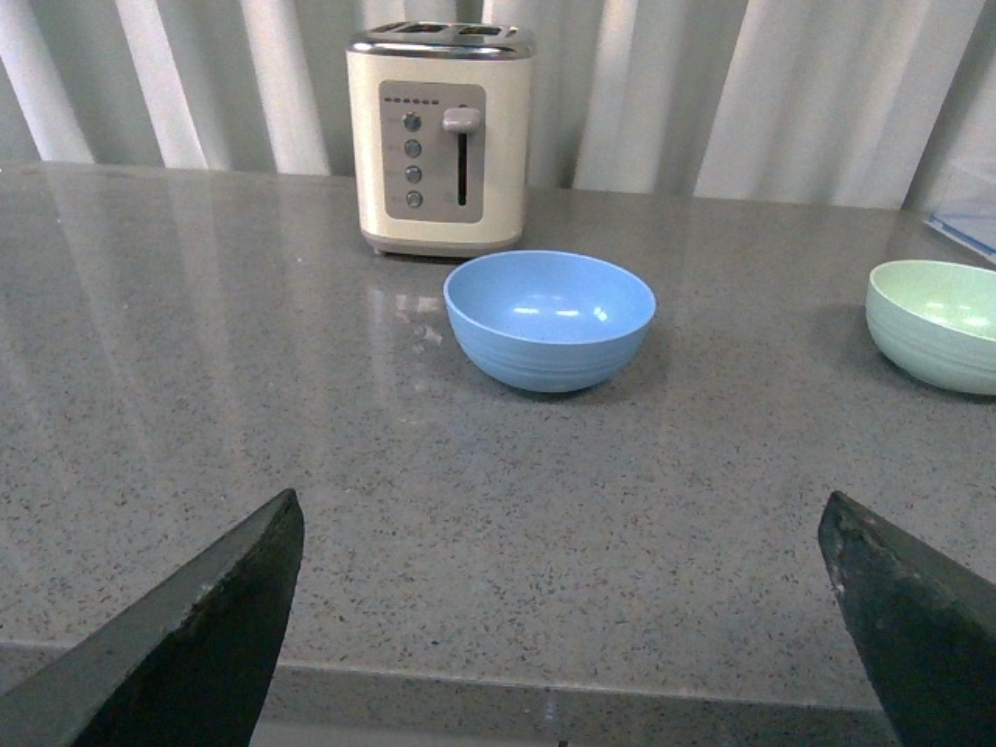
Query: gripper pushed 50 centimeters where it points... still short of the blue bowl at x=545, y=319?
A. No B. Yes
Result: A
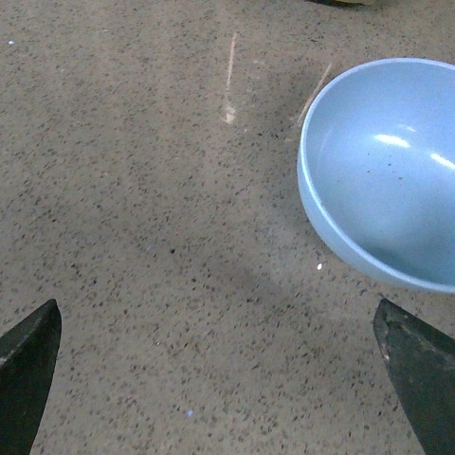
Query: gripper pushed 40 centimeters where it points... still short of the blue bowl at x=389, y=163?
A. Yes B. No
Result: B
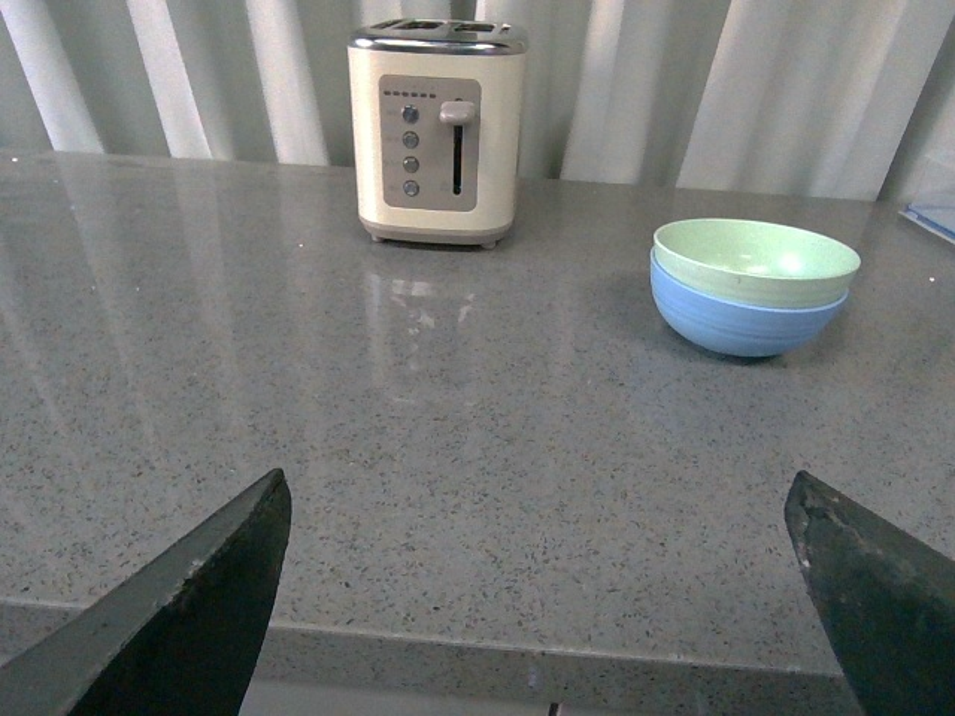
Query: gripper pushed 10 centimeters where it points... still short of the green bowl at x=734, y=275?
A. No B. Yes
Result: B
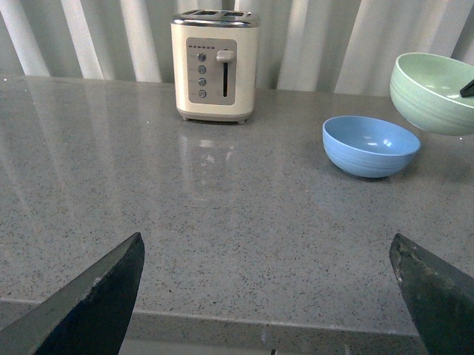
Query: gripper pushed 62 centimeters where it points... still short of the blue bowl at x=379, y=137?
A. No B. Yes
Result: A
